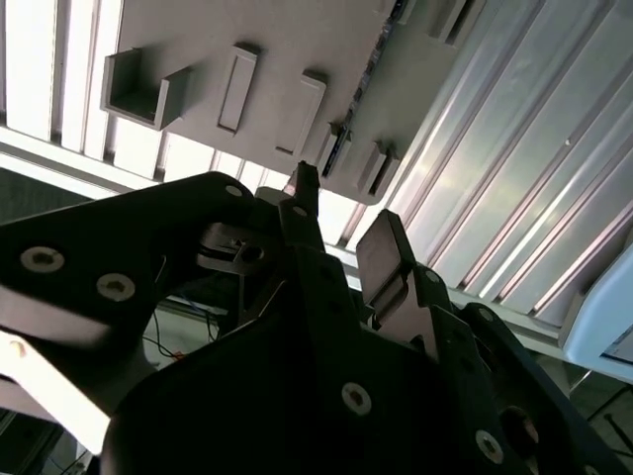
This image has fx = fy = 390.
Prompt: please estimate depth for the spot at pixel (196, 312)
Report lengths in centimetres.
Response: Approximately 134.1 centimetres

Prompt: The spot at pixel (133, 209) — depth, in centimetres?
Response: Approximately 8.9 centimetres

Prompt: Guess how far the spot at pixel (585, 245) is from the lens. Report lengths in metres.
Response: Approximately 0.330 metres

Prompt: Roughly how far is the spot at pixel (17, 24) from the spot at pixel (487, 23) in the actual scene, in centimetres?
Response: Approximately 30.7 centimetres

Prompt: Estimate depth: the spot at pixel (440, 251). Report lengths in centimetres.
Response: Approximately 34.0 centimetres

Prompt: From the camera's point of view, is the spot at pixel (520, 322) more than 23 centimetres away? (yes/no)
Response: Yes

